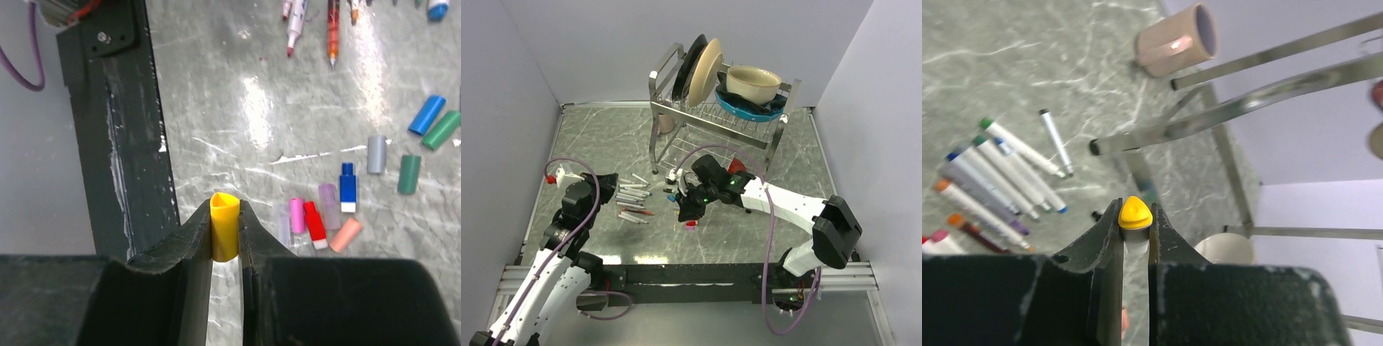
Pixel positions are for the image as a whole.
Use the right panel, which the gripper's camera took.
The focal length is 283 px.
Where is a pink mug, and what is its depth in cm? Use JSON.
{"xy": [1176, 39], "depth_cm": 42.8}
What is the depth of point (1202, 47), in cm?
43.0
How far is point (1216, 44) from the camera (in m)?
0.478
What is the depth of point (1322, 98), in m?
0.656
